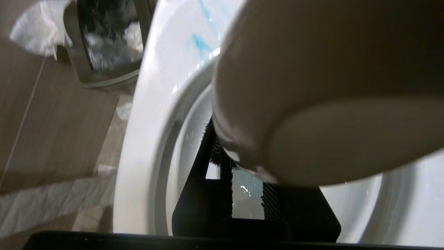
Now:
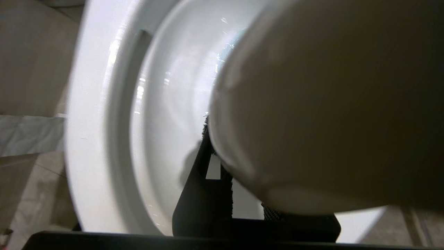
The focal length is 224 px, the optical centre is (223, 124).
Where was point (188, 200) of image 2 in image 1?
on the gripper
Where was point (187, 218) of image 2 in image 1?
on the gripper
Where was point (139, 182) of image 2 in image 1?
out of view
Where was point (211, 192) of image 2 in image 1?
on the gripper
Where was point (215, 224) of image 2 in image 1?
on the gripper
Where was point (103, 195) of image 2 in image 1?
out of view
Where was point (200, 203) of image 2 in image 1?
on the gripper
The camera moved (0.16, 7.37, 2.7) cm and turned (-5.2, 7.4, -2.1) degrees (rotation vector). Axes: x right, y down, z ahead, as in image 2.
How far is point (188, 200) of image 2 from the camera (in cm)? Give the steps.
Match in image 1: it moves with the camera, so can't triangulate
Depth by eye ≈ 7.8 cm
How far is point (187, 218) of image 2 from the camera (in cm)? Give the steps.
Match in image 1: it moves with the camera, so can't triangulate
Depth by eye ≈ 7.2 cm
